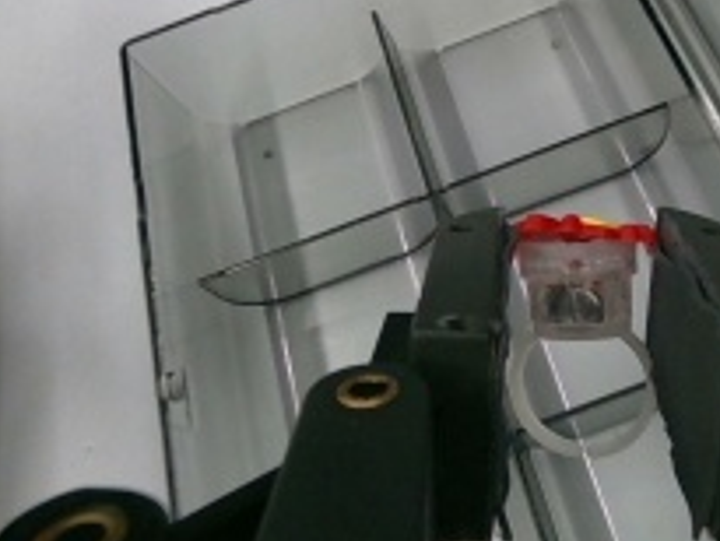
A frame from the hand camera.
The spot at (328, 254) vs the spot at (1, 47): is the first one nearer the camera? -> Yes.
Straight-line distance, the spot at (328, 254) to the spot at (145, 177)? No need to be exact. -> Approximately 45 mm.
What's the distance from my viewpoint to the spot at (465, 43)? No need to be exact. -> Approximately 221 mm.
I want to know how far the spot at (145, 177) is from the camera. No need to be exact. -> Approximately 185 mm.
